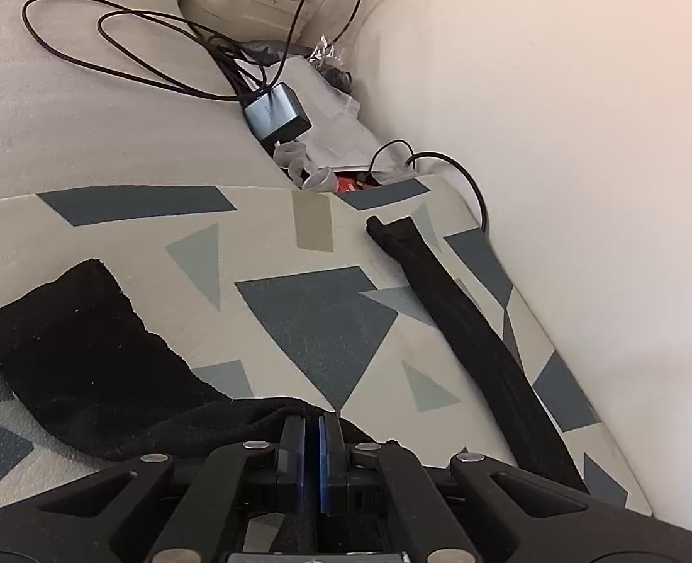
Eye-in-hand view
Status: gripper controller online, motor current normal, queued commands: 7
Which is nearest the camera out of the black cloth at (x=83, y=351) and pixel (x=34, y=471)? pixel (x=34, y=471)
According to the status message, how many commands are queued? 7 commands
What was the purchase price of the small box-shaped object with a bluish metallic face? The photo cannot show its price.
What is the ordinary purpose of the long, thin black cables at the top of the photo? Such cables are normally used to carry electrical power or data between devices.
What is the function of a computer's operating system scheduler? It decides which process or thread runs on the processor at any given time.
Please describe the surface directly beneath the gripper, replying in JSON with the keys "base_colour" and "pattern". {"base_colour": "off-white", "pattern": "geometric shapes"}
